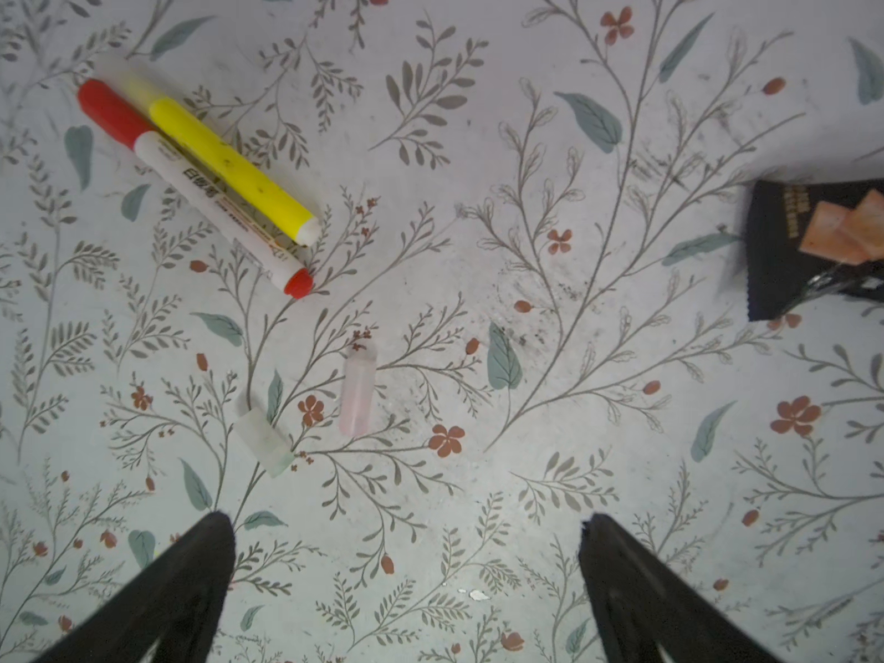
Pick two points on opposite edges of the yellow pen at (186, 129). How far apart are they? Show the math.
Actual span ≈ 15.0 cm
Edges: (98, 55), (317, 238)
Apparent span = √((317 - 98)² + (238 - 55)²) = 285 px
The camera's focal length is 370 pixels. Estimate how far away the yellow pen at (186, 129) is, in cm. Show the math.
Depth = focal length × actual span / apparent span = 370 × 15.0 / 285 = 19.5 cm
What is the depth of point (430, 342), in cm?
19.1
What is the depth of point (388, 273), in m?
0.189
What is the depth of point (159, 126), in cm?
18.3
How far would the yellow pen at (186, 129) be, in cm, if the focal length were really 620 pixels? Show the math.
Depth = focal length × actual span / apparent span = 620 × 15.0 / 285 = 32.6 cm
